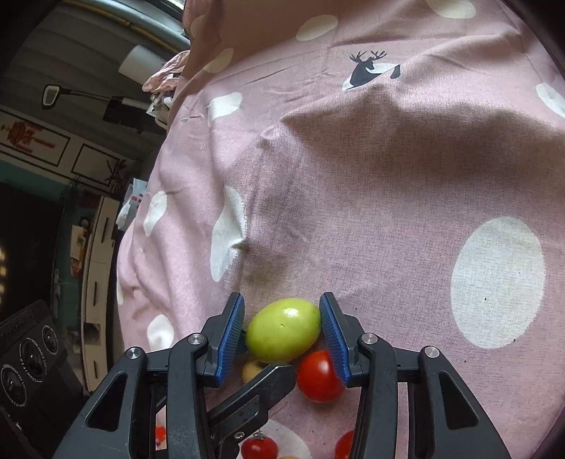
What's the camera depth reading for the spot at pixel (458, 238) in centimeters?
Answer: roughly 8.9 cm
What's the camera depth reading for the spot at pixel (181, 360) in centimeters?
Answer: roughly 6.4 cm
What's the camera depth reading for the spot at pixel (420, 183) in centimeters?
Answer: roughly 10.2 cm
